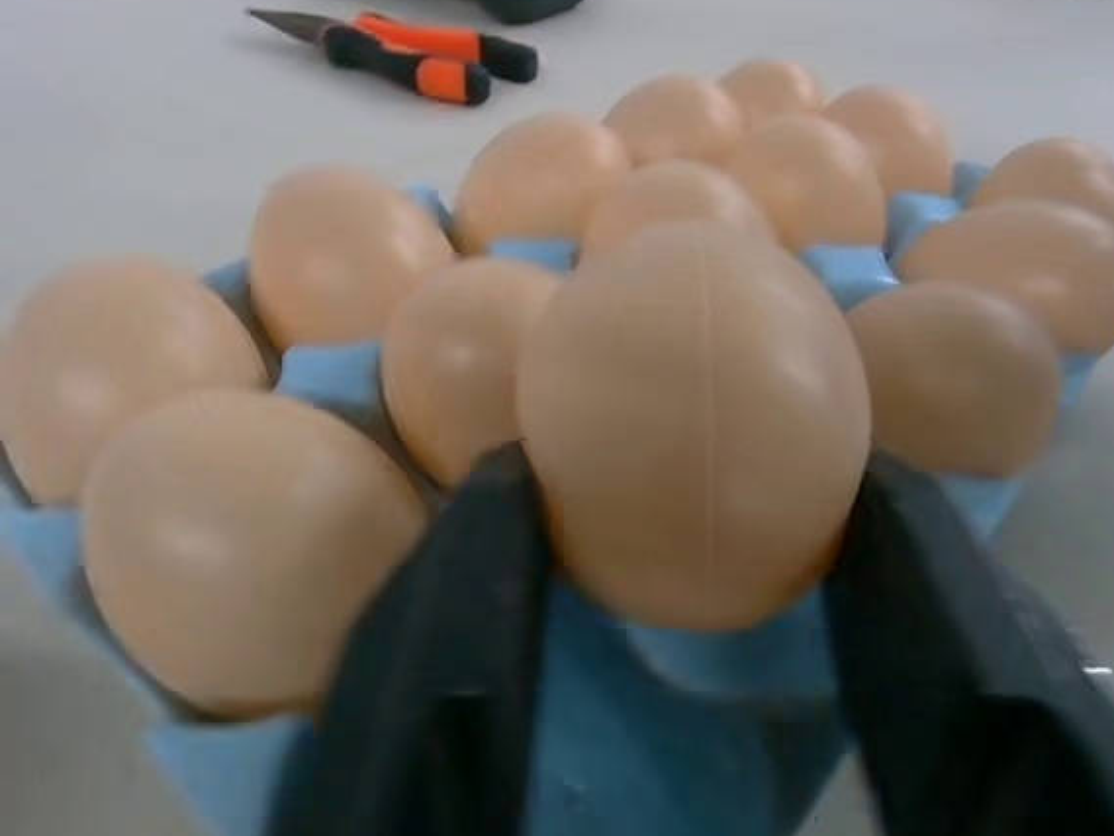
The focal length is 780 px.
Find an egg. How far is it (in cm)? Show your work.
Pixel: (249, 521)
Edge pixels: (151, 673), (314, 408)
Size in pixels = sqrt((314 - 151)**2 + (673 - 408)**2) = 311 px
Actual size ~ 3.9 cm
Depth = focal length * actual size / size in pixels = 780 * 3.9 / 311 = 9.8 cm
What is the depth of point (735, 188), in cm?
16.3
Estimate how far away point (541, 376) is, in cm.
8.1
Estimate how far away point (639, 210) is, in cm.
15.7
